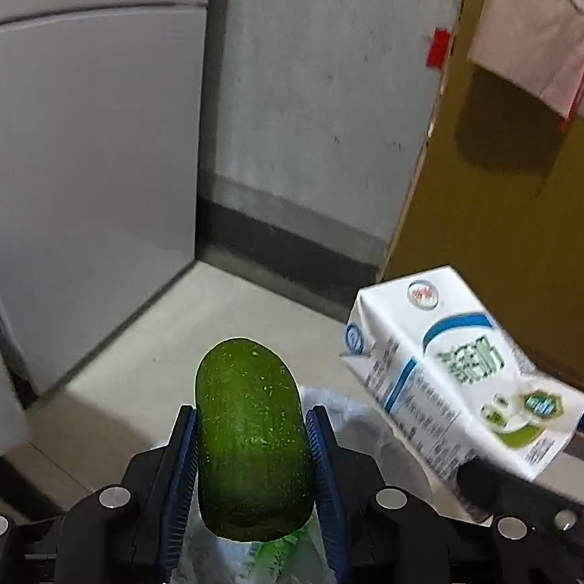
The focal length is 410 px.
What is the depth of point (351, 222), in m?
0.83
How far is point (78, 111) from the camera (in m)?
0.47
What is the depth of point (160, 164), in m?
0.70
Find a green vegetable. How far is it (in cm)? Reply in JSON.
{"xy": [256, 469], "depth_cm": 9.7}
